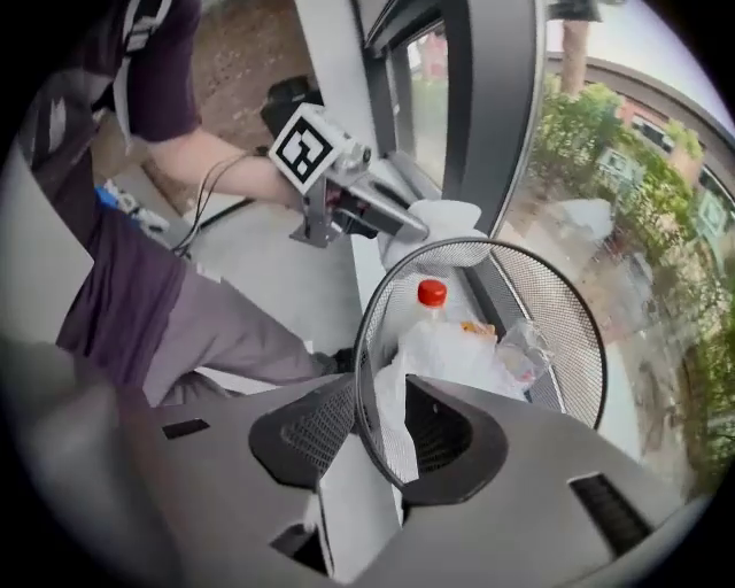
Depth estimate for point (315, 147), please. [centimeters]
13.0 centimeters

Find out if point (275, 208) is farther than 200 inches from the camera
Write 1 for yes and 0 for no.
0

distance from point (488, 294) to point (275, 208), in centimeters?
214.4 centimeters

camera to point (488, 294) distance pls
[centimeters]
35.3 centimeters

